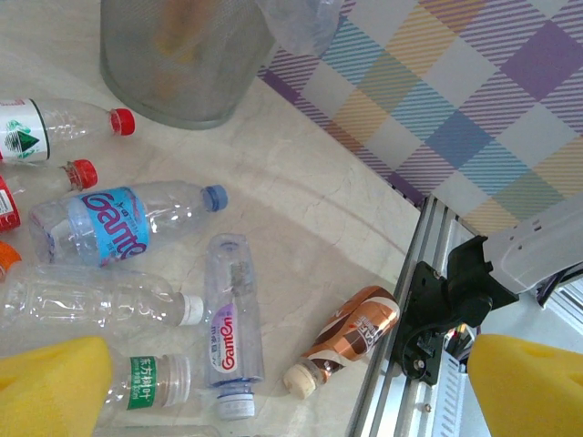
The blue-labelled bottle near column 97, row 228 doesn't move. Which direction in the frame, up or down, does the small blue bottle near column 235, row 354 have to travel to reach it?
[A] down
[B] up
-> B
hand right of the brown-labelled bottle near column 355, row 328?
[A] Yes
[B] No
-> B
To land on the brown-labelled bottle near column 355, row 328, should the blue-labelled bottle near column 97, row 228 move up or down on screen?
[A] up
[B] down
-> B
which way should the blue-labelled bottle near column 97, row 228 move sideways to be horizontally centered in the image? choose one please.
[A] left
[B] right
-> B
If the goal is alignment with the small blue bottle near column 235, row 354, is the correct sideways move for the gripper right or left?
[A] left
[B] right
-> A
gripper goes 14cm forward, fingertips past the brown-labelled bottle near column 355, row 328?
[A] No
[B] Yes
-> A
